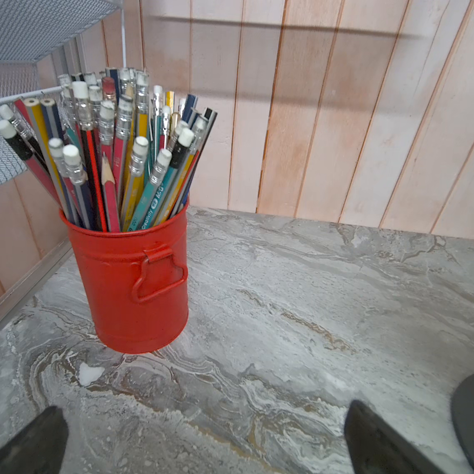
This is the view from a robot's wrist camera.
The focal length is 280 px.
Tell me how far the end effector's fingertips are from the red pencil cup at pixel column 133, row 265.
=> 11.3 cm.
